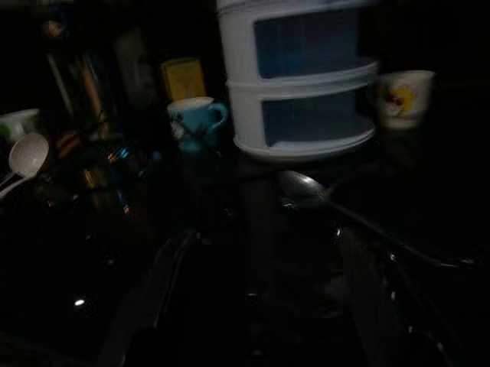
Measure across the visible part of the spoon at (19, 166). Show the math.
Real span: about 5.1 cm
Edges: (9, 161), (36, 174)
Apparent span = sqrt((36 - 9)^2 + (174 - 161)^2) = 30 px
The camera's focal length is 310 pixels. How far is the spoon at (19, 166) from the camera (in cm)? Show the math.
Distance = focal length * real span / apparent span = 310 * 5.1 / 30 = 52.7 cm
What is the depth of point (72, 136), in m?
0.59
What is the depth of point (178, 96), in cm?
63.1
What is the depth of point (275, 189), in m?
0.39
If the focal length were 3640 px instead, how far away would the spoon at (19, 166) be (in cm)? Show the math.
Distance = focal length * real span / apparent span = 3640 * 5.1 / 30 = 618.8 cm
